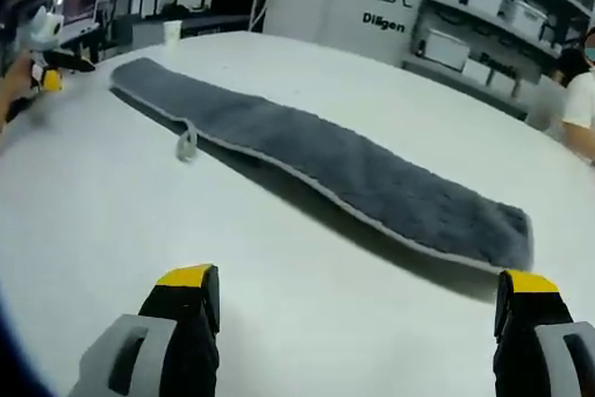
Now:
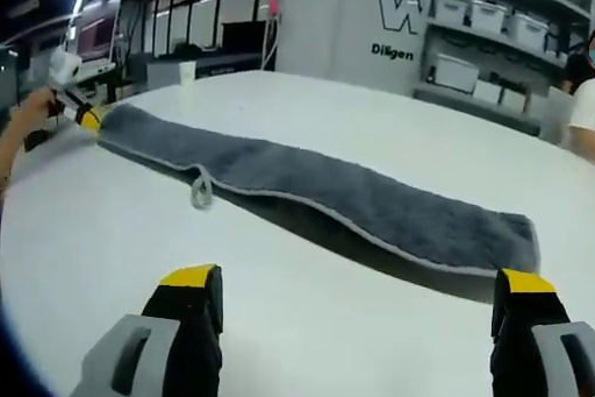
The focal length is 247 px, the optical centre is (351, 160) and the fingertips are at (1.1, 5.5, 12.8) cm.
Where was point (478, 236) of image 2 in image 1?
[473, 223]
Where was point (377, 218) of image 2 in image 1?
[365, 191]
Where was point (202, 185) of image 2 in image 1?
[188, 138]
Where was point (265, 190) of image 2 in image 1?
[249, 148]
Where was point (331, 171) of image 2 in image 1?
[325, 136]
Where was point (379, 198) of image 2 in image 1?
[370, 170]
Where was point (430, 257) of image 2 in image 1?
[417, 239]
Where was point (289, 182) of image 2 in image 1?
[278, 142]
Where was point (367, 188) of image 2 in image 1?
[360, 157]
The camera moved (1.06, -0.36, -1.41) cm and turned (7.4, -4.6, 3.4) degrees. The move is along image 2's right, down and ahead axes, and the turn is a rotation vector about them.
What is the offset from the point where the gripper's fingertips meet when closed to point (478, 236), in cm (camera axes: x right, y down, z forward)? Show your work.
In image 1: (473, 223)
Lens distortion: too large to triangulate
Depth by eye ≈ 20.2 cm
Right of the camera ≈ 11.9 cm
Down from the camera ≈ 7.1 cm
Offset = (right, down, depth) − fingertips = (11.9, 7.1, 20.2) − (1.1, 5.5, 12.8) = (10.8, 1.6, 7.4) cm
If I closed now, would that point be between the fingertips? no
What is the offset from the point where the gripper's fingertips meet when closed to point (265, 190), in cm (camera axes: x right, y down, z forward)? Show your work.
In image 1: (249, 148)
Lens distortion: small
Without the rotation = (249, 148) rotated by (-7.4, 4.6, -3.4) degrees = (272, 185)
Shift in x = 272 − 265 = 7 px, too small to triangulate
Depth by eye ≈ 24.1 cm
Right of the camera ≈ -8.8 cm
Down from the camera ≈ 3.1 cm
Offset = (right, down, depth) − fingertips = (-8.8, 3.1, 24.1) − (1.1, 5.5, 12.8) = (-9.9, -2.4, 11.3) cm
If I closed now, would that point be between the fingertips? no
